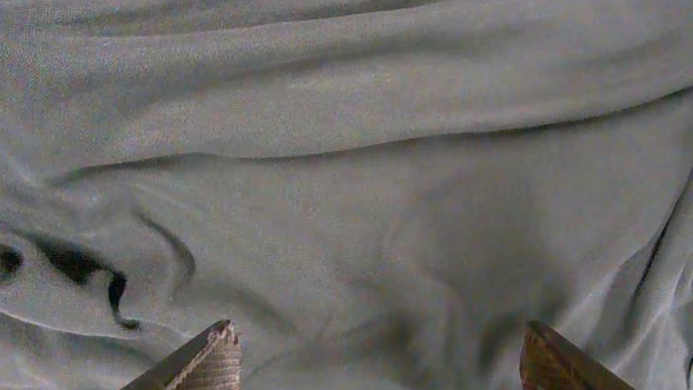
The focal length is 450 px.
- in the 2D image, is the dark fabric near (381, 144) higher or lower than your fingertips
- higher
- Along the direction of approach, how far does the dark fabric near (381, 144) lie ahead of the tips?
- 6.4 inches
